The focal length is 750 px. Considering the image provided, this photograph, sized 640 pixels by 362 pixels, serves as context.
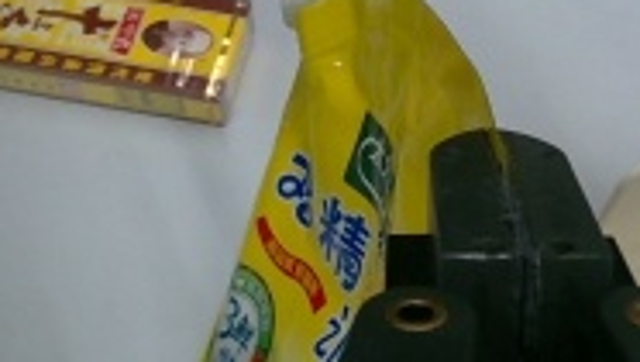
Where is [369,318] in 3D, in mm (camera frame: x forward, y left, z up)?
(71, -5, -13)

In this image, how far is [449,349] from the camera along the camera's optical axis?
2.58 inches

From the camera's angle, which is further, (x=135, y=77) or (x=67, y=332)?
(x=135, y=77)

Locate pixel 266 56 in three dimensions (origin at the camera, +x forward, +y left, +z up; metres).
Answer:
(0.376, 0.025, 0.062)

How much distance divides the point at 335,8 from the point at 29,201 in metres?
0.210

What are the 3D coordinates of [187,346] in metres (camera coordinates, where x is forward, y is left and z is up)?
(0.308, 0.051, -0.065)

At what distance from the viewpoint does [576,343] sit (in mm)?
78

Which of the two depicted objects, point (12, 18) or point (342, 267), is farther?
point (12, 18)

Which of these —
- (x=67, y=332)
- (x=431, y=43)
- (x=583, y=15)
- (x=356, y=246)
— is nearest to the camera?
(x=431, y=43)

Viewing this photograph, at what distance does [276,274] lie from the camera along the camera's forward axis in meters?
0.213

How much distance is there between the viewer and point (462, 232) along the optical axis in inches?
3.29

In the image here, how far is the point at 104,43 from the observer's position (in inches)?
13.84

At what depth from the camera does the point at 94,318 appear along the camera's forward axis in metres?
0.315

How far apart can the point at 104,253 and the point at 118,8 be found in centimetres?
11.6

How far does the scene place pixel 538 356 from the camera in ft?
0.258

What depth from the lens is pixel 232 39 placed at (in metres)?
0.352

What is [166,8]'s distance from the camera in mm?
361

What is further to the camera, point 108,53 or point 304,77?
point 108,53

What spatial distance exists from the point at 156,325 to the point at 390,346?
25.8cm

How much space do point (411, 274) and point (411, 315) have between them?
0.016m

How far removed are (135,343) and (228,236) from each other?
56 millimetres

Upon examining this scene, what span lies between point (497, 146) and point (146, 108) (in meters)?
0.265

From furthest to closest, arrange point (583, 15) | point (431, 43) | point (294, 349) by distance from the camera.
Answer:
1. point (583, 15)
2. point (294, 349)
3. point (431, 43)
